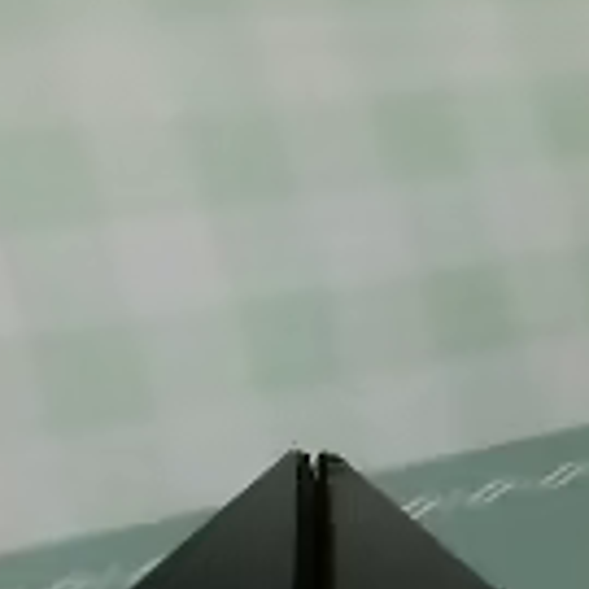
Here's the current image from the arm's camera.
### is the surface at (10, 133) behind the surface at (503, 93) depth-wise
No.

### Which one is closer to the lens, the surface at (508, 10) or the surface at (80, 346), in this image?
The surface at (80, 346) is closer.

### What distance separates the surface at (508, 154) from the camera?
0.467 m from the camera.

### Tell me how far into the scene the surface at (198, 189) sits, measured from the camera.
I'd estimate 0.418 m.

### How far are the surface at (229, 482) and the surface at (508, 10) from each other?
Looks like 0.245 m.

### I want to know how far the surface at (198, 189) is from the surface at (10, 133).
~0.073 m

